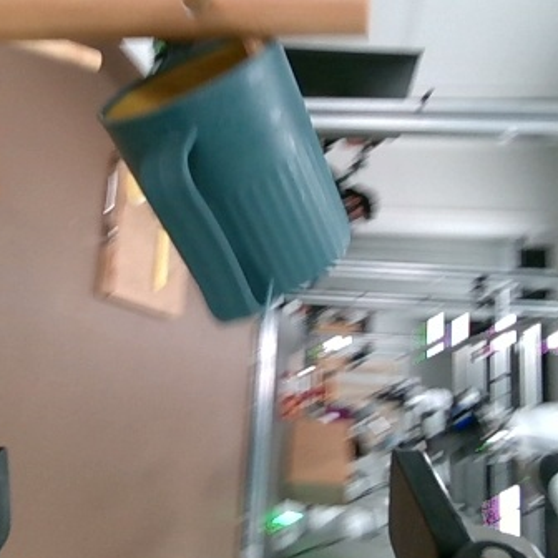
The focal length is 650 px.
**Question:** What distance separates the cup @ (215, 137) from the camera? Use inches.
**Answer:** approx. 8.4 in

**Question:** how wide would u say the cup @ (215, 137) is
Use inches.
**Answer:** approx. 2.5 in

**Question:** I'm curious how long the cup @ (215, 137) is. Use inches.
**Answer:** approx. 3.9 in

